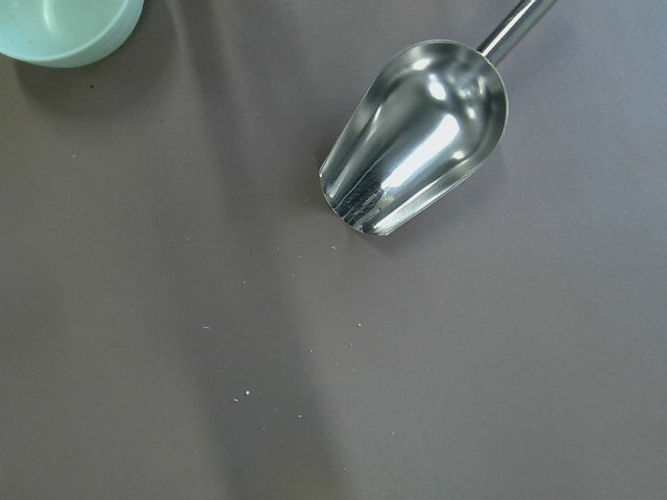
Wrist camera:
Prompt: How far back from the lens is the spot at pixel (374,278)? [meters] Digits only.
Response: 0.373

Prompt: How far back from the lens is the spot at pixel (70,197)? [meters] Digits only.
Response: 0.388

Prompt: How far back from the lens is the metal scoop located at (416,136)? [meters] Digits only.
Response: 0.346

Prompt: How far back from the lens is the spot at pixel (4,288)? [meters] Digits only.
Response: 0.390

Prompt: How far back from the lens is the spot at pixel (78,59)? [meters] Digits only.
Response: 0.345

